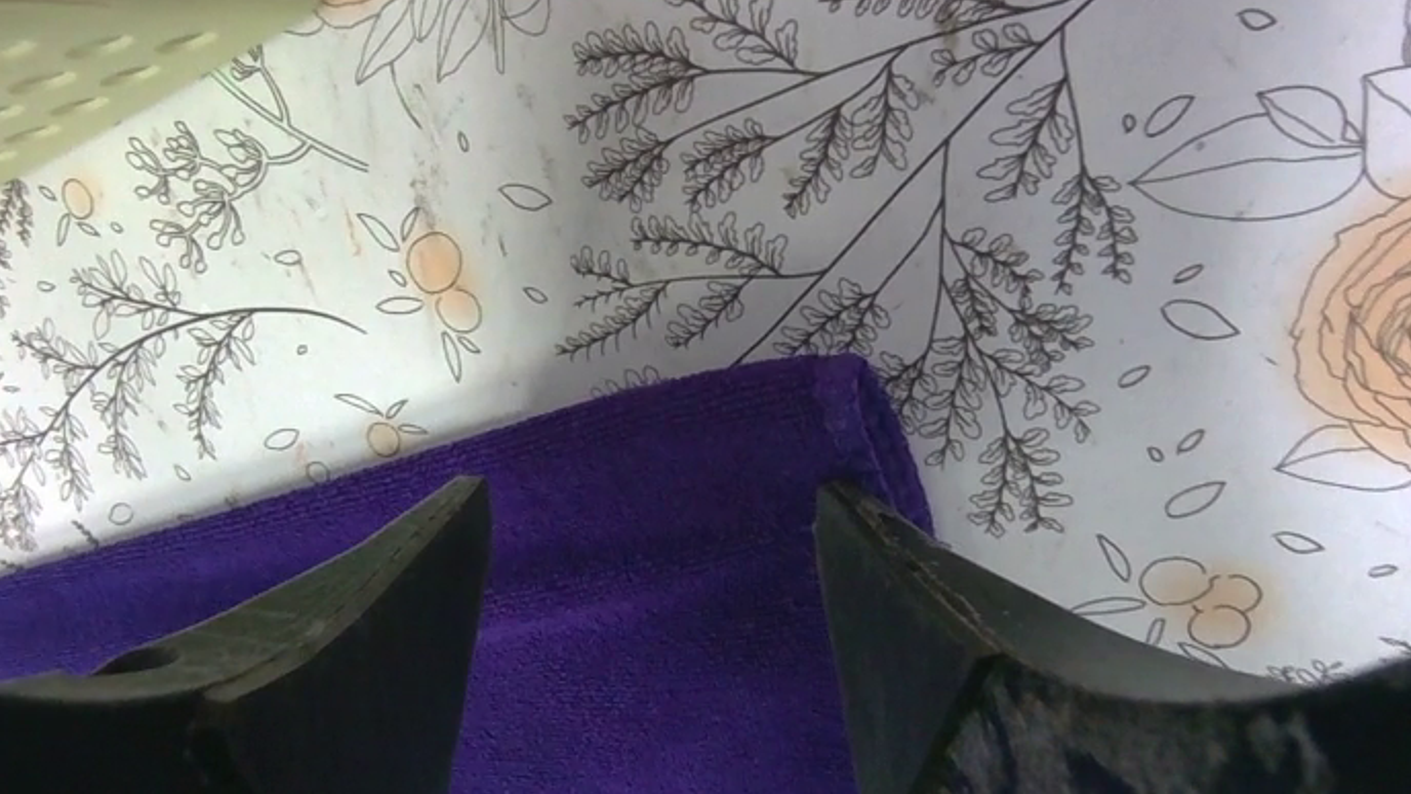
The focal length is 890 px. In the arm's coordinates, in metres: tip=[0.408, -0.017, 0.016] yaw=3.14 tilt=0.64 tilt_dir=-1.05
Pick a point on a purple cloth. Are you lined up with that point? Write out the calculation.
Purple cloth: pixel (651, 758)
Where the gripper would land if it went straight down: (674, 466)
Gap right in the image ≈ -0.005 m
Gap up in the image ≈ -0.069 m
Image right, in the arm's axes = (cos(yaw), sin(yaw)) = (cos(3.14), sin(3.14)) = (-1.000, 0.002)
Image up, in the arm's axes = (-sin(yaw), cos(yaw)) = (-0.002, -1.000)
Move = gap right · image right + gap up · image up = -0.005 · (-1.000, 0.002) + (-0.069) · (-0.002, -1.000) = (0.005, 0.069) m
New position = tip + move = (0.408, -0.017) + (0.005, 0.069) = (0.413, 0.052) m
Distance to move = √(0.005² + 0.069²) = 0.069 m
Lined up (within 0.02 m)? 0.069 ≥ 0.02, so no
